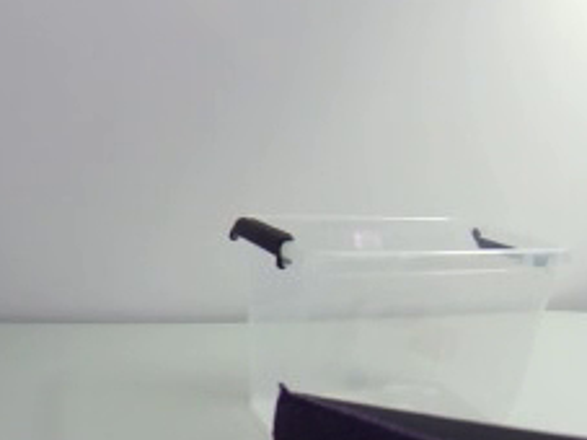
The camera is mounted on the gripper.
Work out how much farther the point at x=32, y=78 lies from the camera than the container located at x=399, y=311 does. Reply in plain English.
The point at x=32, y=78 is 25.2 cm farther back.
So how far away from us is the point at x=53, y=283 in this picture? Reply in plain English.
Roughly 73.6 cm from the viewpoint.
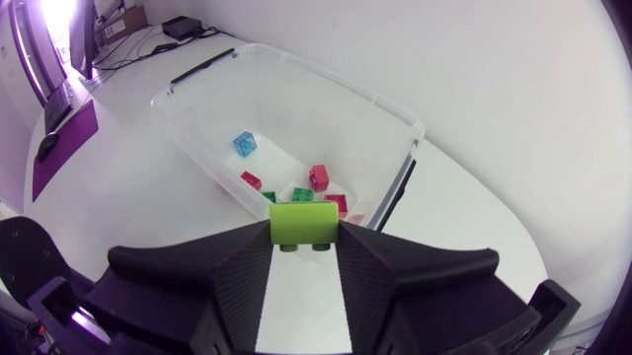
Work out how much farther the blue brick located at x=243, y=145 lies from the camera than the green brick located at x=302, y=222 does. Reply in plain English.
The blue brick located at x=243, y=145 is 27.8 cm farther back.
So how far away from us is the red brick located at x=318, y=177 in this picture? Reply in plain English.
Roughly 34.5 cm from the viewpoint.
